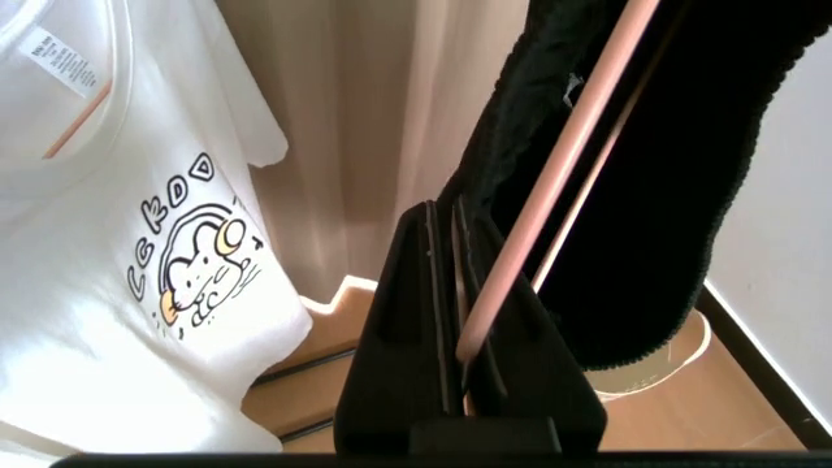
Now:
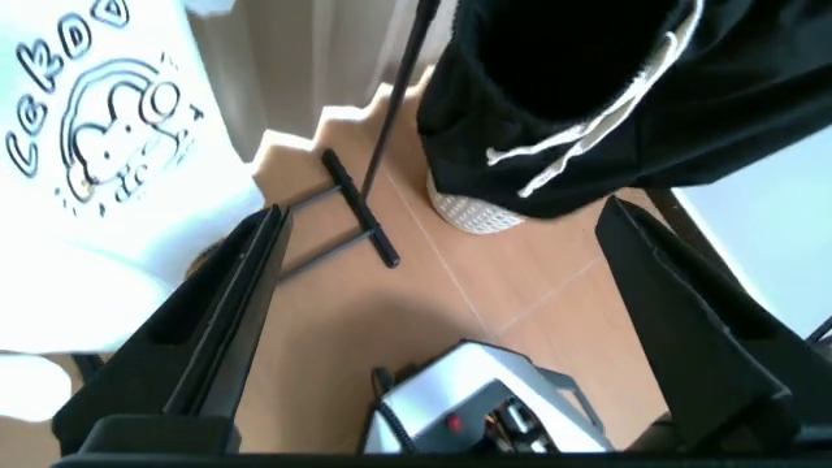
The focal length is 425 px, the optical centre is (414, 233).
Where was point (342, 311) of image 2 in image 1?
hidden
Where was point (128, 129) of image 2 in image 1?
[205, 260]
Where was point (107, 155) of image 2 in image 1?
[189, 284]
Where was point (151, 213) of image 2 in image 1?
[212, 336]
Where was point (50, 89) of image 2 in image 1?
[157, 231]
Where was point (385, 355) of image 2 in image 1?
out of view
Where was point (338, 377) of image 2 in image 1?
out of view
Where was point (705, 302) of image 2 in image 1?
on the gripper
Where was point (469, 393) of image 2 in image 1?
out of view
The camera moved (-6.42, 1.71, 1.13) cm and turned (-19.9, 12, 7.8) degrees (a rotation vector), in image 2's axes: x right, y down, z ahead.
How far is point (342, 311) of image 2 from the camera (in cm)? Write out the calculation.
In image 1: hidden, so can't triangulate
Depth: about 120.4 cm
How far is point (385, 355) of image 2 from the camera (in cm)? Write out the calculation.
In image 1: out of view, so can't triangulate
Depth: about 118.9 cm
